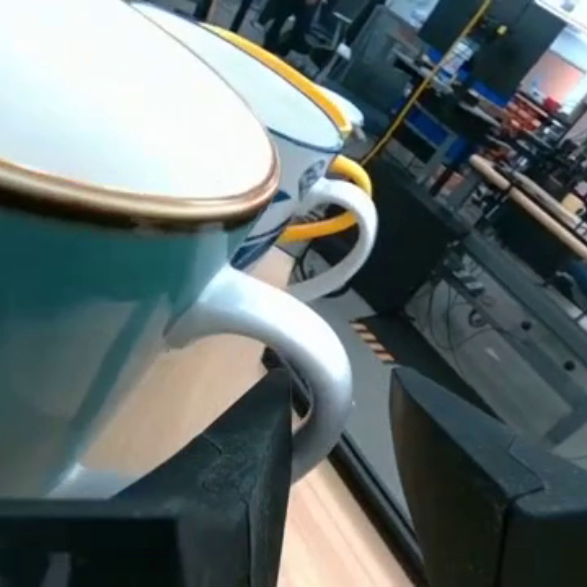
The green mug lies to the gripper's left.
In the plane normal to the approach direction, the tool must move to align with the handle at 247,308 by 0.019 m to the left and 0.022 m up.
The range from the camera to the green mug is 0.057 m.
